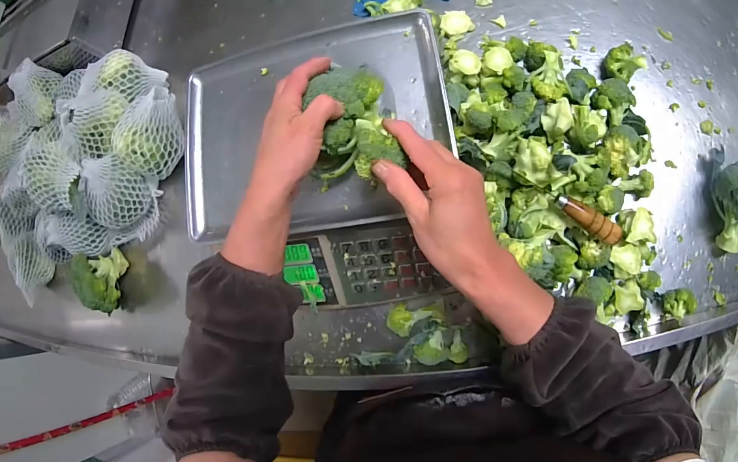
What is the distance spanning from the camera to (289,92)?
332 mm

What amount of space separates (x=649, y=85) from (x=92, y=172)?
2.805 feet

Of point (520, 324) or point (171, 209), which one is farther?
point (171, 209)

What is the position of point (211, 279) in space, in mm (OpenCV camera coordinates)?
(-124, 40, 299)

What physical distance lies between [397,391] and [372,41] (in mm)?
430

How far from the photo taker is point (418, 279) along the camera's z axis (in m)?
0.478

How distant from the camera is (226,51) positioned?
0.611 m

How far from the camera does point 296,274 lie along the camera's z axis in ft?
1.662

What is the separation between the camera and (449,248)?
29.9 centimetres

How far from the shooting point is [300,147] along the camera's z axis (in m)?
0.311

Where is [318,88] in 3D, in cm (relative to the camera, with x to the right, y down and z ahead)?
(-4.7, -13.1, 35.2)

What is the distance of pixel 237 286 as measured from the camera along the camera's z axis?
0.977 ft

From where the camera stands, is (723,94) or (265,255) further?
(723,94)

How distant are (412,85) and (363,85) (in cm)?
10.7

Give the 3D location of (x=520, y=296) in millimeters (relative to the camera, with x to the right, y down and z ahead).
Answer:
(121, 54, 302)

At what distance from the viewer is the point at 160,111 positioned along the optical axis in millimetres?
525

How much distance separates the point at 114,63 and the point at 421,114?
532 millimetres

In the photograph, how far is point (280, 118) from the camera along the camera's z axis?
31.6cm

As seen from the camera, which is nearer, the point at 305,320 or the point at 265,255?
the point at 265,255

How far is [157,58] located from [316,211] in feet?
1.655

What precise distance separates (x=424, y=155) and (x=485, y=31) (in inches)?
13.35
